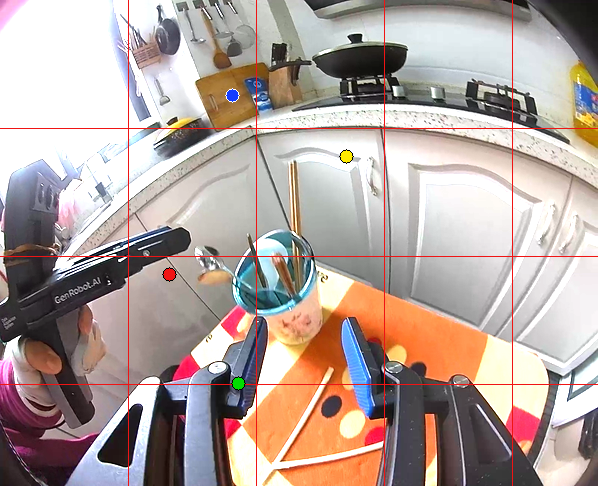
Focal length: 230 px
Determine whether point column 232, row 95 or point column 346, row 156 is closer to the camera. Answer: point column 346, row 156
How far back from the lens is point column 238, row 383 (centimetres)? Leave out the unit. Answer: 7.2
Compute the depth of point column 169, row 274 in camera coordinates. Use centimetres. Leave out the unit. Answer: 64.3
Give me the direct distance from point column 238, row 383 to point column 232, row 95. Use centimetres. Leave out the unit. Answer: 111.5
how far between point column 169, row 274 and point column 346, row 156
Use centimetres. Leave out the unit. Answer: 62.4
